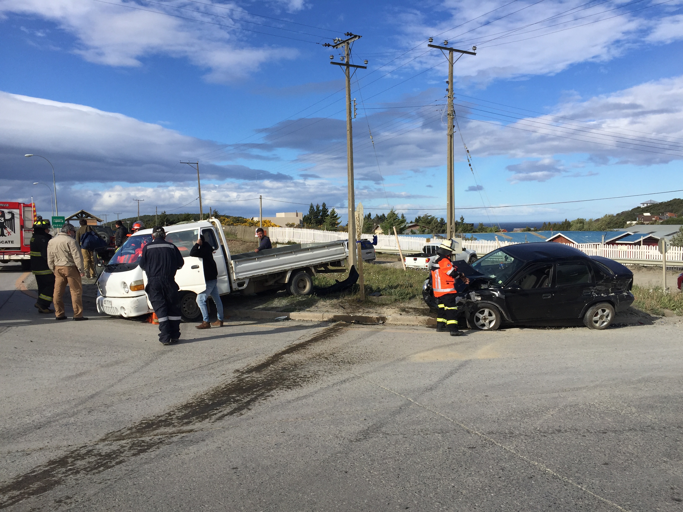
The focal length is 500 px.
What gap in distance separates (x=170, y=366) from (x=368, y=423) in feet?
10.5

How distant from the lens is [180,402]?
5133 mm

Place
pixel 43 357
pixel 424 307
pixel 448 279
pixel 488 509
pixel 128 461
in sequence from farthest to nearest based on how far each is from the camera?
pixel 424 307
pixel 448 279
pixel 43 357
pixel 128 461
pixel 488 509

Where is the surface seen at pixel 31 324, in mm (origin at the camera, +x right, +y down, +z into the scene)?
(-5783, 1275, 9352)

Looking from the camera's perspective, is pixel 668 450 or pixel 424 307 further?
pixel 424 307

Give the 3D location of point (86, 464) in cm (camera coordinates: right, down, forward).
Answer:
(-192, 157, 378)

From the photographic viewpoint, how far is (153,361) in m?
6.77

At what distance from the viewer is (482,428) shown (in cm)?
439

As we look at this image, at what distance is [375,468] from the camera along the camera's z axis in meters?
3.66

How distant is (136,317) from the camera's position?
34.0ft

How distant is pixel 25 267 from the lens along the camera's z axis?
2188 cm

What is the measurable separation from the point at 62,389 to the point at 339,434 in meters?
3.39

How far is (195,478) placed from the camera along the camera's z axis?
352 centimetres

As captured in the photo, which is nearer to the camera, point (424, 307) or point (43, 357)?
point (43, 357)

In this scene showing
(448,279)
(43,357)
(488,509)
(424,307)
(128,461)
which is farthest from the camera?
(424,307)

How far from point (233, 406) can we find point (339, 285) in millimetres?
7464

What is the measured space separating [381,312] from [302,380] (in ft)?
15.2

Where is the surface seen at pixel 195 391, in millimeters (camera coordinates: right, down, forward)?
(-1612, 1487, 5520)

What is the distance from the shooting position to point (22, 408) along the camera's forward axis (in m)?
5.04

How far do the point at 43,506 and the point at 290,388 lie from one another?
108 inches

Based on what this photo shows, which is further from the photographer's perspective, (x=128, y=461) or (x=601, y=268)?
(x=601, y=268)

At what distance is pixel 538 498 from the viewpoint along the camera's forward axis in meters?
3.27

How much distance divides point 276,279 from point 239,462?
7.98 metres
